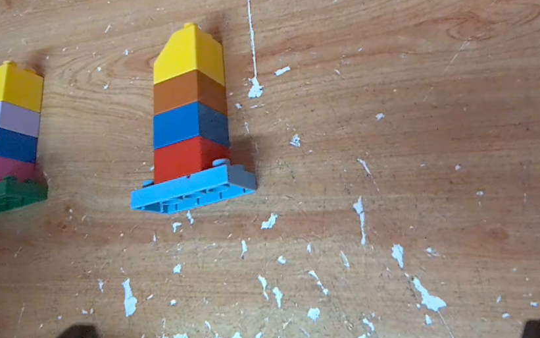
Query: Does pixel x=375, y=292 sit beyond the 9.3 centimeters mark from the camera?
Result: yes
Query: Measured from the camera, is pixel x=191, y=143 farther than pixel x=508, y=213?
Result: yes
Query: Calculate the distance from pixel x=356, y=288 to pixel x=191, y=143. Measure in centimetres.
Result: roughly 11.4 centimeters
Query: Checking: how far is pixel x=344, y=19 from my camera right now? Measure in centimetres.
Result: roughly 25.9 centimeters
